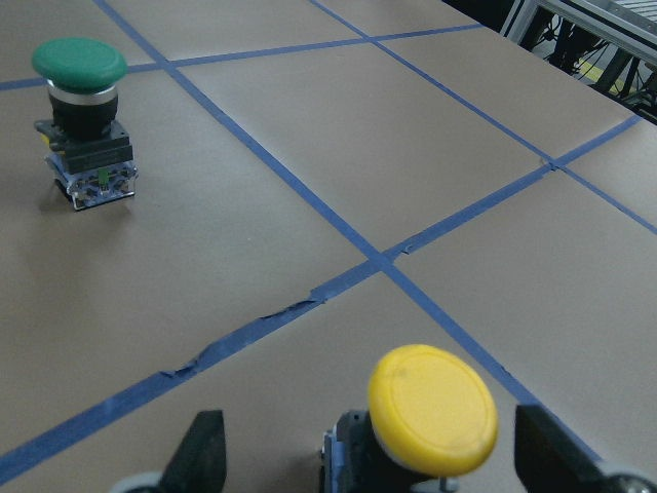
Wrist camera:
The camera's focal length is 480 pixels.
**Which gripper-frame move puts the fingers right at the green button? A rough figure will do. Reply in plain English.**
I'd say 5 inches to the left, 5 inches up and 2 inches forward.

